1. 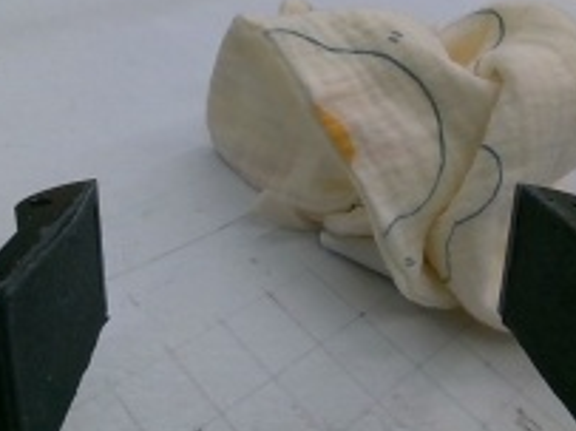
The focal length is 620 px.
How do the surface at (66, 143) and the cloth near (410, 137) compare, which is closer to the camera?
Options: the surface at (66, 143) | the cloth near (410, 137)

the cloth near (410, 137)

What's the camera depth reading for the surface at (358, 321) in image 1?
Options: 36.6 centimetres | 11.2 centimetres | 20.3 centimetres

20.3 centimetres

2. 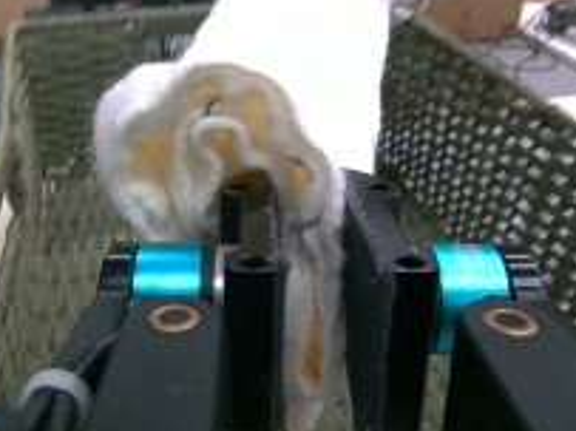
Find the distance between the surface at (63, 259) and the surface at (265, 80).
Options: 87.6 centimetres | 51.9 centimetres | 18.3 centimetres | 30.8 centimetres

30.8 centimetres

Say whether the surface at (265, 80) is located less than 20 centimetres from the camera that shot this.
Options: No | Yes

Yes

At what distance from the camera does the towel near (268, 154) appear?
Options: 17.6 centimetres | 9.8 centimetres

9.8 centimetres

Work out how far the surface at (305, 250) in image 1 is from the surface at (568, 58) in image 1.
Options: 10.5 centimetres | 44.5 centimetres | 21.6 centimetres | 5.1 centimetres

10.5 centimetres

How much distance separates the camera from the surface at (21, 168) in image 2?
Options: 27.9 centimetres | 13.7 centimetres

27.9 centimetres

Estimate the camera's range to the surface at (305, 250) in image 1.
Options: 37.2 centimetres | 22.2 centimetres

22.2 centimetres

